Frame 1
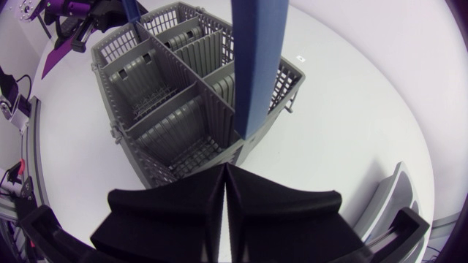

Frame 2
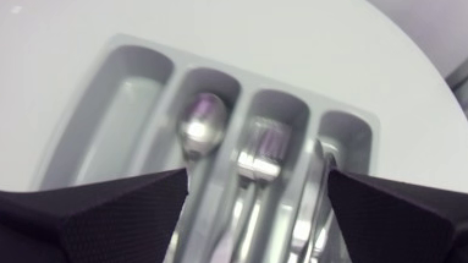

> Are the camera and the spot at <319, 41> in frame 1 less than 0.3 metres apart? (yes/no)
No.
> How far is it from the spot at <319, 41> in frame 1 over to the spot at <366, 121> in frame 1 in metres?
0.241 metres or so.
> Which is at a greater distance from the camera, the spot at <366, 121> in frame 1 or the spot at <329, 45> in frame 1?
The spot at <329, 45> in frame 1 lies farther out.
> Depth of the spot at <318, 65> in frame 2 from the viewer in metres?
I'd say 0.335 metres.
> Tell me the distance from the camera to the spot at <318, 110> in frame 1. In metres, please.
Around 0.254 metres.
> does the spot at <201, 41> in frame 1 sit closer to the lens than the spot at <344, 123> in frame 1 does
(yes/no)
Yes.
